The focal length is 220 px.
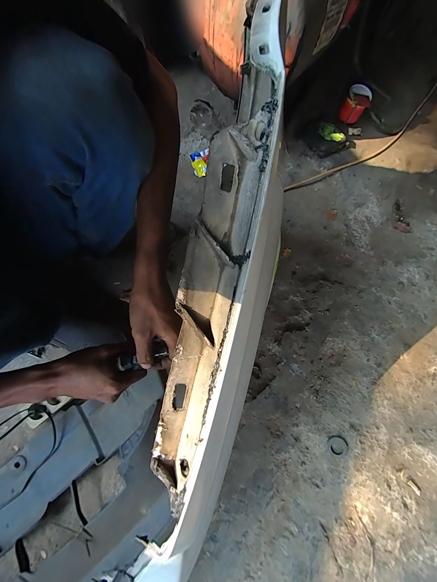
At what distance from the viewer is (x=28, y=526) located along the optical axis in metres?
0.444

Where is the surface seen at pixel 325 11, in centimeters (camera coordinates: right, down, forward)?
(20.8, -54.2, 43.2)

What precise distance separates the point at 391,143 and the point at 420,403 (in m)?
0.802

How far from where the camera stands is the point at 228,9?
41.4 centimetres

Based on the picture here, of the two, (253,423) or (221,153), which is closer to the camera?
(221,153)

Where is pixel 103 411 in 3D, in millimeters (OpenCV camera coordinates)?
(-272, 285, 524)

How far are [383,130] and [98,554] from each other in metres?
1.343

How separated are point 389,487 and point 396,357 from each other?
0.950 feet

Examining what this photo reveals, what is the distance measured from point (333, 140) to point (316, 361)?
2.214 ft

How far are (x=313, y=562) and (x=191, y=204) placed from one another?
0.901m

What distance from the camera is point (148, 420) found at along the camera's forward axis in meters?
0.476

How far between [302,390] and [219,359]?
0.493 m

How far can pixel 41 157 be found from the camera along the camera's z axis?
0.193m

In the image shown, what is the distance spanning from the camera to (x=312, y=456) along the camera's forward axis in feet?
1.666

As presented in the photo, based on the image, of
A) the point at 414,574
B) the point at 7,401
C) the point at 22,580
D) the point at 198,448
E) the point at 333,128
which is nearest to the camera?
the point at 198,448

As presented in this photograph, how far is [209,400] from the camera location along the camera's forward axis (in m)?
0.130

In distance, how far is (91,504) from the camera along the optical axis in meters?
0.483

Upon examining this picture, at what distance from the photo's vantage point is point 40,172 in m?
0.203

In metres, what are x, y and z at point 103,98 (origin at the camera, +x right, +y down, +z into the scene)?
(-0.095, -0.158, 0.183)

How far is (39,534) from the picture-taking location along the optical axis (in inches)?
18.41

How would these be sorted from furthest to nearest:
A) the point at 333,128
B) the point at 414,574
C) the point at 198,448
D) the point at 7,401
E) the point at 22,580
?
the point at 333,128 → the point at 414,574 → the point at 22,580 → the point at 7,401 → the point at 198,448

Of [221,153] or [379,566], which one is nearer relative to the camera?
[221,153]

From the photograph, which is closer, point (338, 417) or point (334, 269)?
point (338, 417)
